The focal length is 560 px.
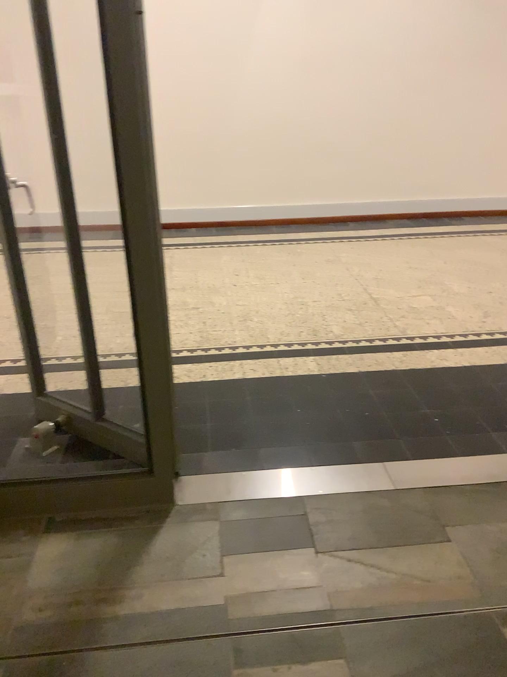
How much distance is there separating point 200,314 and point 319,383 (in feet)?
3.62

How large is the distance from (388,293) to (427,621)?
8.71 ft

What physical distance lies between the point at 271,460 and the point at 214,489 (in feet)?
0.94

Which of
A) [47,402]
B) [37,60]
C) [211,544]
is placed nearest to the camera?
[37,60]

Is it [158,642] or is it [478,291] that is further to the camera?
[478,291]

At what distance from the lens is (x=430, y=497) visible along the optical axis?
2061mm

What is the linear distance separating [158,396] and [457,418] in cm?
138

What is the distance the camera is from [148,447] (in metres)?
1.99

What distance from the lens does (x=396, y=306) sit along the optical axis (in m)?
3.74

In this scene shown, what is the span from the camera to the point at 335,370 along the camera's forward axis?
2959 mm

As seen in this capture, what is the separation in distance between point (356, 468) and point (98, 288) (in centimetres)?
138

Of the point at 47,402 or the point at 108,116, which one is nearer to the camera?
the point at 108,116

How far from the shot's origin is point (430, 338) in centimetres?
328

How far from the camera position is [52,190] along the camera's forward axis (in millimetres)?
1567

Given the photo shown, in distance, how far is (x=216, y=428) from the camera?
246 cm

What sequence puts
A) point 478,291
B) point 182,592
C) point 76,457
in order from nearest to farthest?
point 182,592
point 76,457
point 478,291

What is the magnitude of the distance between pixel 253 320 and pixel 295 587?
6.73 ft

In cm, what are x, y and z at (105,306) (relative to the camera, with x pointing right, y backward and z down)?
(-69, -262, -11)

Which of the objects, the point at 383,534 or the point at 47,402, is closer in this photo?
the point at 383,534

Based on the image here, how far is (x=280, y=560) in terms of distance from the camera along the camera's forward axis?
1.79m

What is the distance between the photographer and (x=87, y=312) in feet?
5.68

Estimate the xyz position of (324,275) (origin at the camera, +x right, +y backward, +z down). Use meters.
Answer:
(0.56, -4.34, -0.43)

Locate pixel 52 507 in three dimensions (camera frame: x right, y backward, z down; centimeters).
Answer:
(-70, -197, 62)
